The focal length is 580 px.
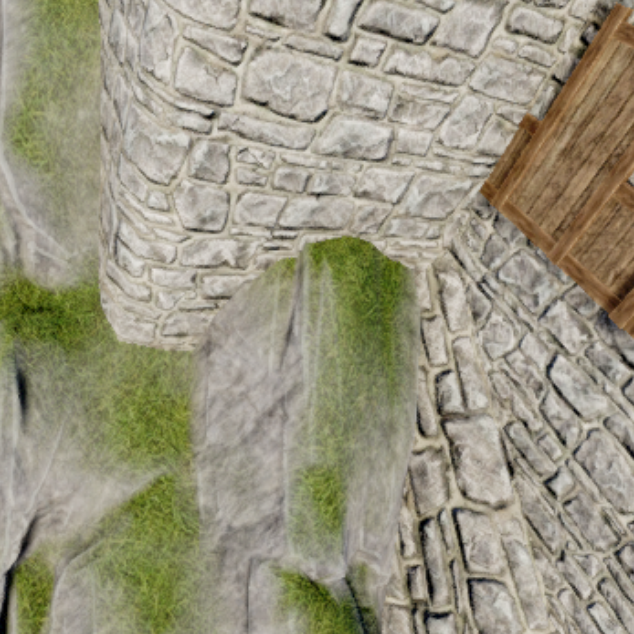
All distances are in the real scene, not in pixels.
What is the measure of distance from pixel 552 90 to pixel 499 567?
525cm

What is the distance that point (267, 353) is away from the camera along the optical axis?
6.55 metres

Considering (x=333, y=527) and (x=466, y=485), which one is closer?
(x=333, y=527)

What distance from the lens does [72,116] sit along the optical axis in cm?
660

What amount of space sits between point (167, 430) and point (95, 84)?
13.7 ft

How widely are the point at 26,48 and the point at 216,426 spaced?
494 centimetres

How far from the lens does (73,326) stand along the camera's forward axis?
6616 mm

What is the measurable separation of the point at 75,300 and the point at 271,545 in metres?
3.57

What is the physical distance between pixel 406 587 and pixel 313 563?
8.02 feet

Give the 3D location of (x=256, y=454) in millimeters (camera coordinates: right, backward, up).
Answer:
(-700, -6441, -1518)

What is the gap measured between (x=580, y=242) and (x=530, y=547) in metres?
3.36

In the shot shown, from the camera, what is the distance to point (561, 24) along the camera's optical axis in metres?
6.05

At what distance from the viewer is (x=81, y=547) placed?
660 cm

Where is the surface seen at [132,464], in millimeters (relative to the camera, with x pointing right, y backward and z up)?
(-2168, -6604, -1718)

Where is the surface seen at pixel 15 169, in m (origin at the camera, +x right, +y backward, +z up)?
(-3.49, -6.40, 1.70)

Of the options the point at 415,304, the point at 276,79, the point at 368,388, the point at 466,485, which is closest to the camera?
the point at 276,79

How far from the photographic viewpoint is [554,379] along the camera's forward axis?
6.47 meters

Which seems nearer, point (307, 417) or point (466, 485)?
point (307, 417)

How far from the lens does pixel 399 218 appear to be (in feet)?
23.0

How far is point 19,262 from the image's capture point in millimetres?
6651

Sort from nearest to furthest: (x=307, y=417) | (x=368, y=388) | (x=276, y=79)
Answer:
(x=276, y=79)
(x=307, y=417)
(x=368, y=388)

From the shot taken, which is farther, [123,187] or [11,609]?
[11,609]

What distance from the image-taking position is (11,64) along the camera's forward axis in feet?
21.3
